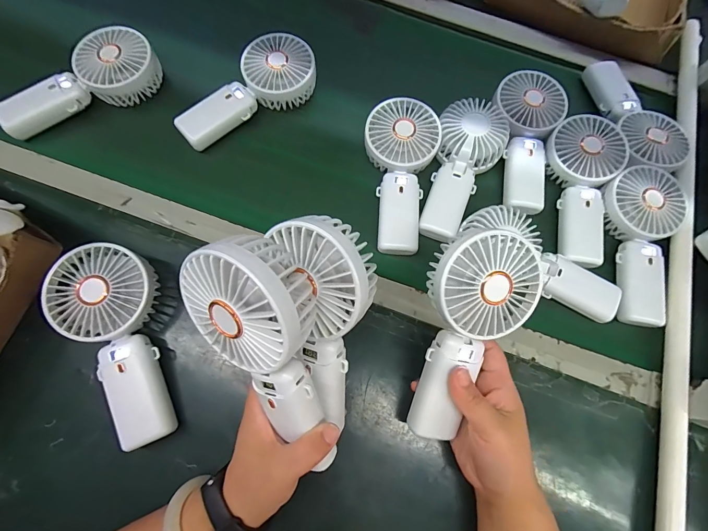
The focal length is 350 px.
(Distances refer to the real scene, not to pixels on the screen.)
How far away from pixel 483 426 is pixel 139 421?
11.33 inches

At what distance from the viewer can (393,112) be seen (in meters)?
0.411

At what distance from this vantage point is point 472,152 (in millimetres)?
404

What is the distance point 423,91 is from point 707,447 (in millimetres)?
525

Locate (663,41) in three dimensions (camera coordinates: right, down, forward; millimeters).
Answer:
(417, -301, 467)

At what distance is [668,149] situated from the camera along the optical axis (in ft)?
1.376

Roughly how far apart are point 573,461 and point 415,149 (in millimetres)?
358

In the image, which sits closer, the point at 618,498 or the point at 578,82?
the point at 618,498

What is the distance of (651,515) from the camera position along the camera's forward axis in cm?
32.2

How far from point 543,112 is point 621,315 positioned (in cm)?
25.4

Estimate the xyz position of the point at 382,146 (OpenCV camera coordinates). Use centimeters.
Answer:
(3.2, -13.7, 39.9)

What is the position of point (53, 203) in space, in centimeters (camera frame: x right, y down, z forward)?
(-31.8, -6.6, 36.9)

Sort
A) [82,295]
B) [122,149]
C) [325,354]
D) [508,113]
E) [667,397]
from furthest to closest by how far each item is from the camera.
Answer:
[122,149]
[508,113]
[667,397]
[82,295]
[325,354]

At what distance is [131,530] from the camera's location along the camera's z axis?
26.7 centimetres

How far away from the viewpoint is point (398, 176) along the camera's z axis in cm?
39.9

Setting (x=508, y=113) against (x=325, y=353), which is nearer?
(x=325, y=353)

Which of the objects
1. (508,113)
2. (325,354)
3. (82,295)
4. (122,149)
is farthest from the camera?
(122,149)

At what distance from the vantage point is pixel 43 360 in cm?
32.9

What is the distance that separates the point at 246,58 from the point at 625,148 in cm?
46.2

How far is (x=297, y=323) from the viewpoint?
0.205 metres

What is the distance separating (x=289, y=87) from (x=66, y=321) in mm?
335

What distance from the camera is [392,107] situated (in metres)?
0.411

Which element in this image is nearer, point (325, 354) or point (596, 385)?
point (325, 354)
